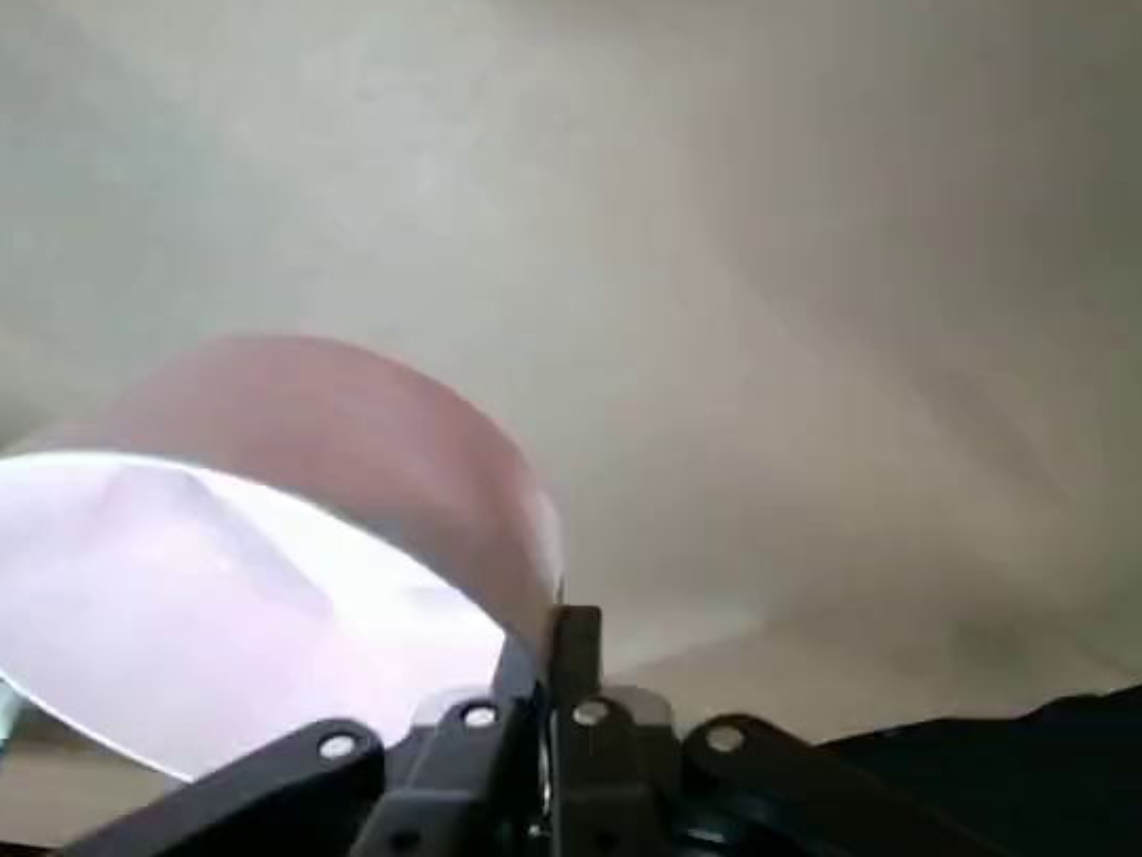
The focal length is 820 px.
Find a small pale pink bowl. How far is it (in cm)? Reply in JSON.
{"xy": [292, 535], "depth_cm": 20.0}
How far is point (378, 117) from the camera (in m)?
0.27
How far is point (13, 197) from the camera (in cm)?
29.3
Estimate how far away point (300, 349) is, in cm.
13.9
